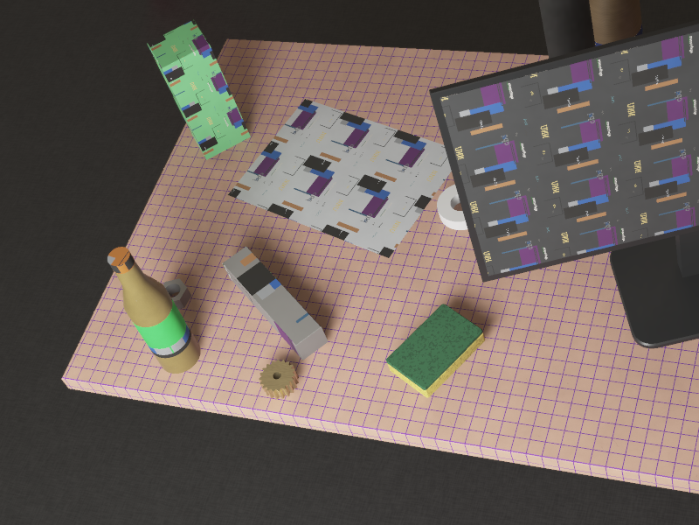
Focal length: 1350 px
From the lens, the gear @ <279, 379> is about 1.79 m away.
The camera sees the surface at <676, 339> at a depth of 1.69 m.
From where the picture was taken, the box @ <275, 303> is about 1.84 m away.
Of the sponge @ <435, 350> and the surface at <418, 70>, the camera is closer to the sponge @ <435, 350>.
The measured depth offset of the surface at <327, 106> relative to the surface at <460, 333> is 0.35 m.
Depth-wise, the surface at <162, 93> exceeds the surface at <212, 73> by 1.15 m.
